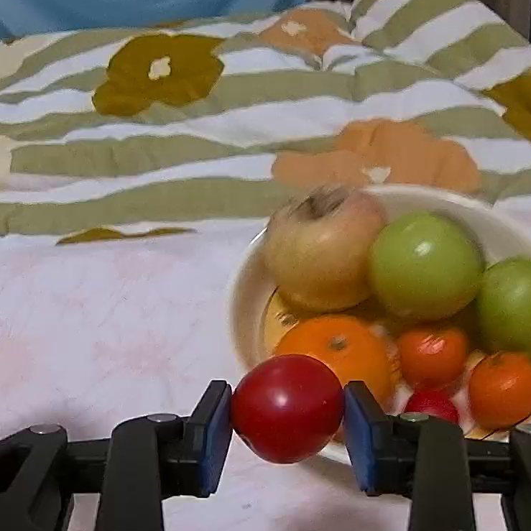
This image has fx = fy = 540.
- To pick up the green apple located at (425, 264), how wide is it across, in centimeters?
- 5.4cm
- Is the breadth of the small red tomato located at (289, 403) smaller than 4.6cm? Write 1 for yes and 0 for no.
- 1
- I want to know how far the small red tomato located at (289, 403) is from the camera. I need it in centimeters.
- 12.9cm
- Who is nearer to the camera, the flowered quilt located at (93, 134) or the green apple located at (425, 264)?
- the green apple
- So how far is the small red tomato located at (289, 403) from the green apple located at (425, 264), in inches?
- 5.4in
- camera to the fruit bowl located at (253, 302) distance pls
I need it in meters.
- 0.304m
